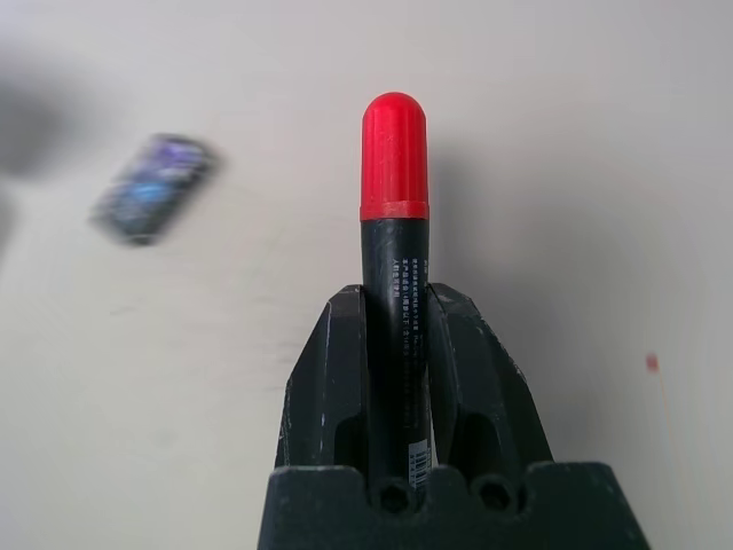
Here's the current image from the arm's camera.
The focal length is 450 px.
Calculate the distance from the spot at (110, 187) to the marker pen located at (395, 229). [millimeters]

129 mm

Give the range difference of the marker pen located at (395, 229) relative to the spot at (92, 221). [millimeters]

-61 mm

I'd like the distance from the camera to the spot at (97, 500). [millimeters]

165 mm

